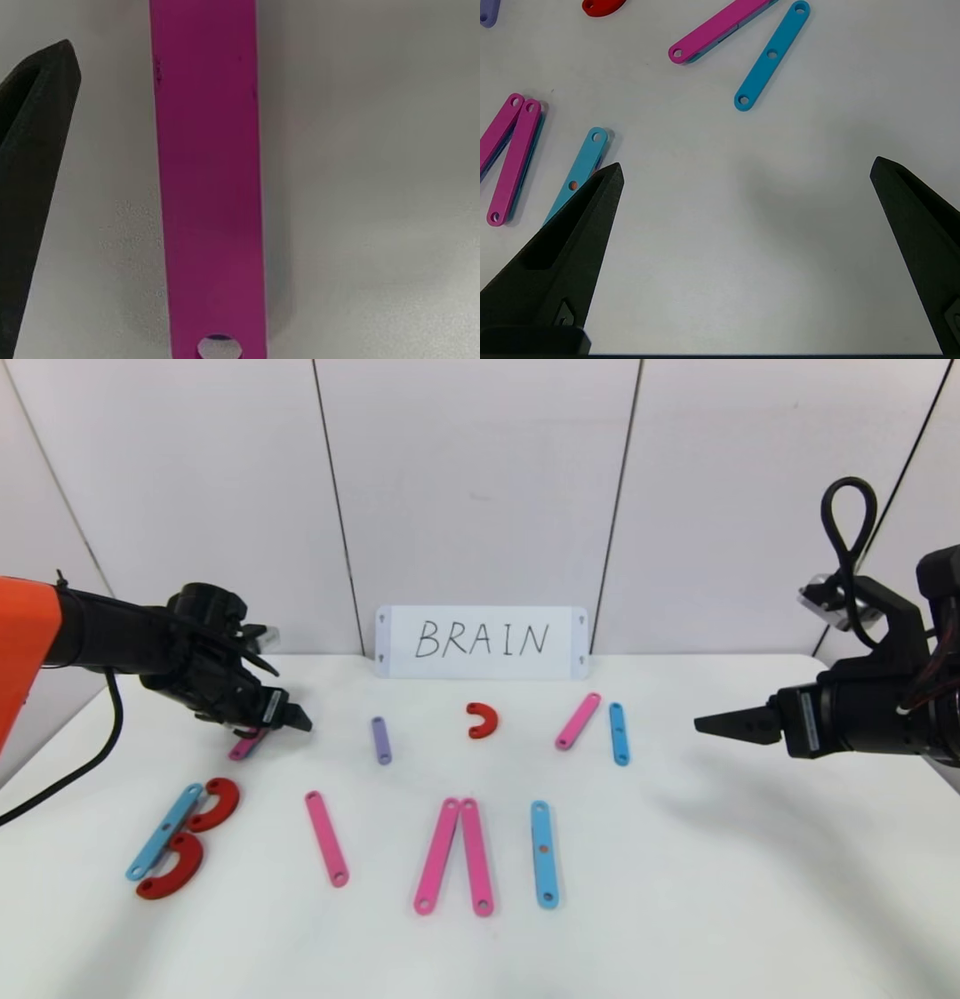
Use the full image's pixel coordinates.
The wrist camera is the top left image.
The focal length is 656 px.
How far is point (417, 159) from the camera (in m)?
0.14
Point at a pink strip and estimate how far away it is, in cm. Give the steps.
Location: (203, 64)
Opposite edges: (153, 63), (257, 59)
Size in the image = √((257 − 153)² + (63 − 59)²) = 104 px
Real size ≈ 1.9 cm
Distance from the camera = focal length × real size / size in the image = 656 × 1.9 / 104 = 12.0 cm
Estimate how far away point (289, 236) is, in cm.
14.3
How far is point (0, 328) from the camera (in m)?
0.09
